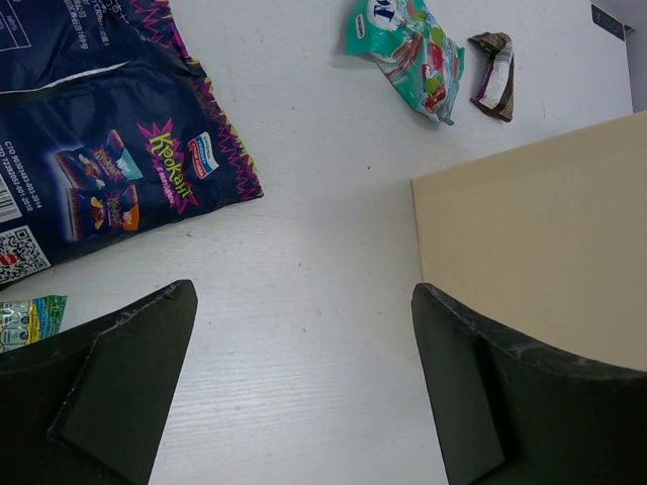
Report the distance the teal packet @ (x=421, y=61) lies ahead of the fingertips along the gripper's heading.
a) 23.0 inches
b) 44.6 inches
c) 11.9 inches
d) 86.4 inches
Answer: c
Is the teal packet @ (x=421, y=61) on the gripper's right or left side?
a) left
b) right
Answer: b
